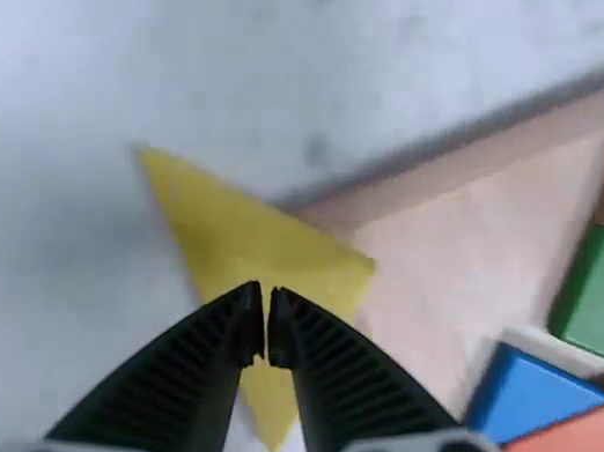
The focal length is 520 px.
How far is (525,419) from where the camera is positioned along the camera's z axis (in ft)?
0.52

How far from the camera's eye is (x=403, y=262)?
0.502 ft

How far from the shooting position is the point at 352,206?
0.15 metres

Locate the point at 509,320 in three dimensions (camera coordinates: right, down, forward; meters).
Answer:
(0.062, 0.028, 0.159)

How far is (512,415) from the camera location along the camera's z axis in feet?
0.52

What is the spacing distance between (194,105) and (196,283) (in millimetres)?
50

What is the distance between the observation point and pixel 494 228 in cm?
15.4

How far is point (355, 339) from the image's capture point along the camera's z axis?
0.10 meters

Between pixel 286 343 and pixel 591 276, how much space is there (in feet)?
0.32

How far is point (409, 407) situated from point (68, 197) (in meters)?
0.10

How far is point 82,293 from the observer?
0.481 feet

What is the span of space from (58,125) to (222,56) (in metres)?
0.05

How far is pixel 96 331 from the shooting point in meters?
0.15

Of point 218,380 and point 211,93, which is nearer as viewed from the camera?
point 218,380

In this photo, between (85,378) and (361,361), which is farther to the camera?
(85,378)

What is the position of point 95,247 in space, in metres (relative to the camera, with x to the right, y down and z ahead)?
(-0.058, 0.006, 0.145)

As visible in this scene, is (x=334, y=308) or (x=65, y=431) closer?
(x=65, y=431)
